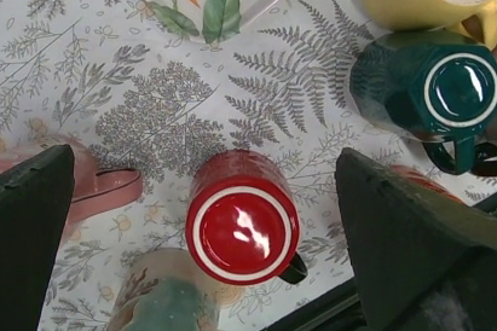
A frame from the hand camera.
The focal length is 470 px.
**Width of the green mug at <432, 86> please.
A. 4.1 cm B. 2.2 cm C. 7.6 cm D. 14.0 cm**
C.

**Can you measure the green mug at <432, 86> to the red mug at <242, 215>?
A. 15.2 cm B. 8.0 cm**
A.

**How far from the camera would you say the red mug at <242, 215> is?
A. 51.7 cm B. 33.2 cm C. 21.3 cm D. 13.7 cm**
B.

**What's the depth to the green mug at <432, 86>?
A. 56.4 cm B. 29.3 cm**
B.

